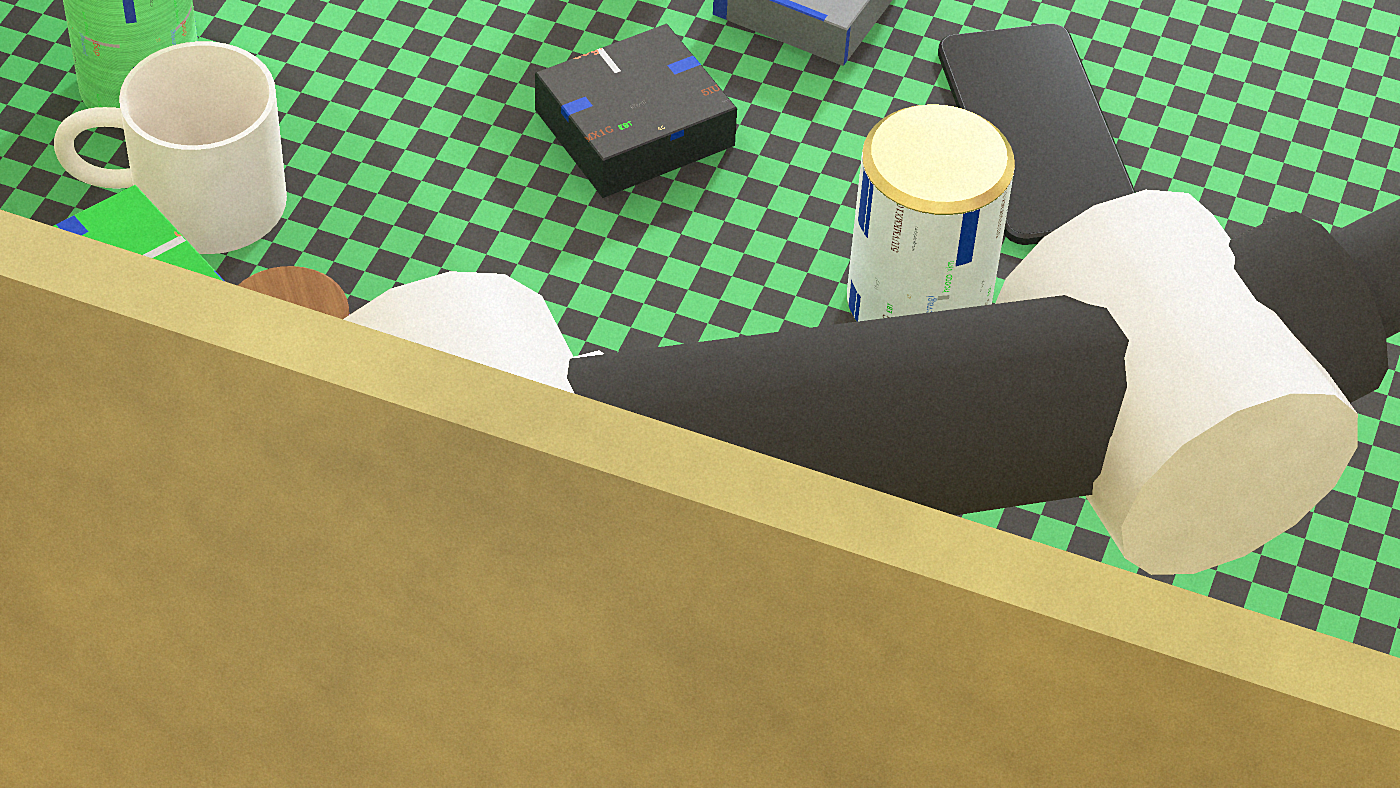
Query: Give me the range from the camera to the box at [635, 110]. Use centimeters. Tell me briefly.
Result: The depth is 153cm.
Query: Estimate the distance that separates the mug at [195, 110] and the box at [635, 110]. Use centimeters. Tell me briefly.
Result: That's roughly 23cm.
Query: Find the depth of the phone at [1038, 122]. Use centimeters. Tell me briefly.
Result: That's 157cm.
